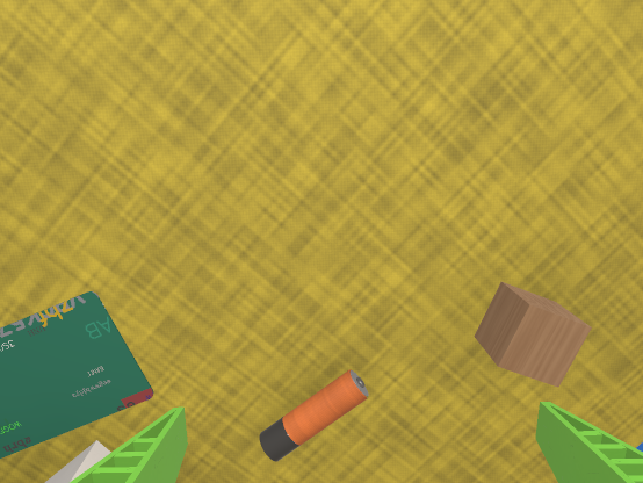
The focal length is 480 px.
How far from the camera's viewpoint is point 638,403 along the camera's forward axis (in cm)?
22.3

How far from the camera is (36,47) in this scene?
0.582 feet

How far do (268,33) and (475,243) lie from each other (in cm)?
11.6

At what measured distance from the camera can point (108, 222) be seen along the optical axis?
193 mm

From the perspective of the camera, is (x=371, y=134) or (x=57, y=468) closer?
(x=371, y=134)

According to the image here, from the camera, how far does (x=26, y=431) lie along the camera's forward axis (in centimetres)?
21.4

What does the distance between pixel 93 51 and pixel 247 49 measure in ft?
0.182

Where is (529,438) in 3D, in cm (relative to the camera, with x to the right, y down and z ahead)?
(9.9, 9.3, 22.5)

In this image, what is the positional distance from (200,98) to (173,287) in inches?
3.01

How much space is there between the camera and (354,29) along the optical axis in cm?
18.0

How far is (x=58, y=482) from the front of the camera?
0.203 m

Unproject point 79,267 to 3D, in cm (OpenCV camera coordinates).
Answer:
(-9.8, 1.1, 19.7)

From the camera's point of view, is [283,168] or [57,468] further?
[57,468]

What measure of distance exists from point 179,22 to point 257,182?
0.207 ft

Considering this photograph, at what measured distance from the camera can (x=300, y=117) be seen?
186mm

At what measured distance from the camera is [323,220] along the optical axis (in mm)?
196
